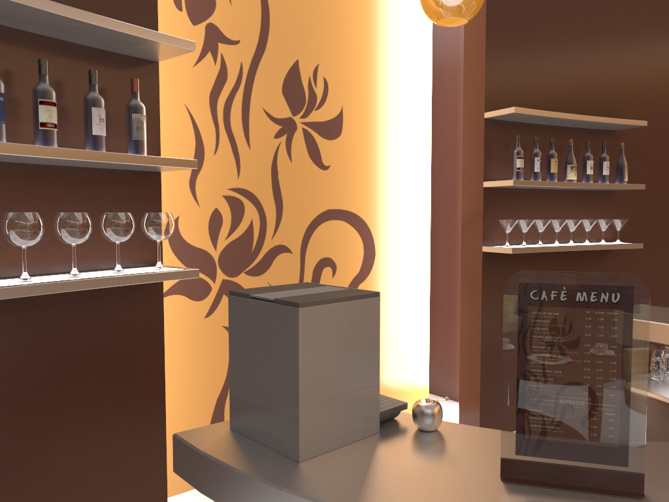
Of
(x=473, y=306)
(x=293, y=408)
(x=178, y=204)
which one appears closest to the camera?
(x=293, y=408)

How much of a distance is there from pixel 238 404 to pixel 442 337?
3920 millimetres

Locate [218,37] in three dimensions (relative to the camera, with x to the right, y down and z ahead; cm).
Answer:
(-68, -124, 338)

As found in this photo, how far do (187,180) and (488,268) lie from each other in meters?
2.01

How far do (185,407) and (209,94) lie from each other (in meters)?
1.82

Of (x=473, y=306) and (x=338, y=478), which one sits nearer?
(x=338, y=478)

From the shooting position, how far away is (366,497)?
107 cm

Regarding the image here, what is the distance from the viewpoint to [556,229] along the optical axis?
13.0 ft

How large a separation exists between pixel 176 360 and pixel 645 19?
4142 millimetres

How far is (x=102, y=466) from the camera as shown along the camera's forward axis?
2.25m

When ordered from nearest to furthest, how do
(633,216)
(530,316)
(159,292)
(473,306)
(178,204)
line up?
1. (530,316)
2. (159,292)
3. (178,204)
4. (473,306)
5. (633,216)

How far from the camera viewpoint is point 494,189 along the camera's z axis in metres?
3.84

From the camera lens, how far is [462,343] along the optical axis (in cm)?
400

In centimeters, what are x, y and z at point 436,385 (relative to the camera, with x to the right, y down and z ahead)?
(91, 121, 518)

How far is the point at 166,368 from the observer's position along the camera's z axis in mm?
3277

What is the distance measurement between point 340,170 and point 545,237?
5.02 feet

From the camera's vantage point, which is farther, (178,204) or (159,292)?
(178,204)

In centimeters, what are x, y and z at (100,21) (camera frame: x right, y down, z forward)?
(-77, -76, 191)

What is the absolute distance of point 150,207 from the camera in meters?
2.37

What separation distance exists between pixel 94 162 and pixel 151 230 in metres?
0.35

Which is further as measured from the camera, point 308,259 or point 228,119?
point 308,259

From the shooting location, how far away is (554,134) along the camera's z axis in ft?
13.4

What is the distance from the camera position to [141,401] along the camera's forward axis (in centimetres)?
237
